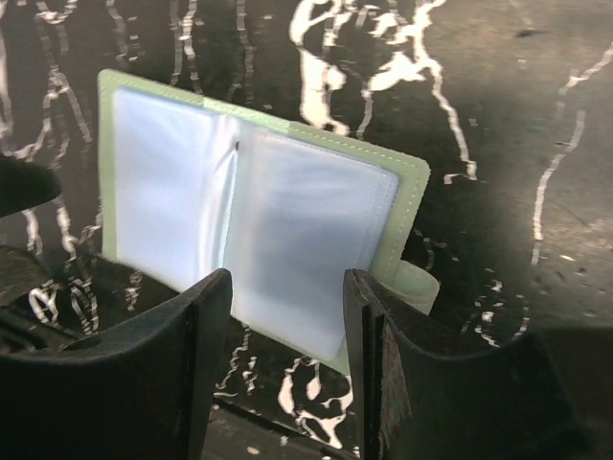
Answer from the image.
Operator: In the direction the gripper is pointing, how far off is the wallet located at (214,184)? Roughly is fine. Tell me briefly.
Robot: Roughly 0.04 m ahead of the tips.
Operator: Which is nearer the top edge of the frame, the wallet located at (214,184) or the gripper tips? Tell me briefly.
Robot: The wallet located at (214,184) is nearer the top of the frame than the gripper tips.
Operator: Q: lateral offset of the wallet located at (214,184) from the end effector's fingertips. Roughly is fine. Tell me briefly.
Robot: For the wallet located at (214,184): 0.03 m to the left.
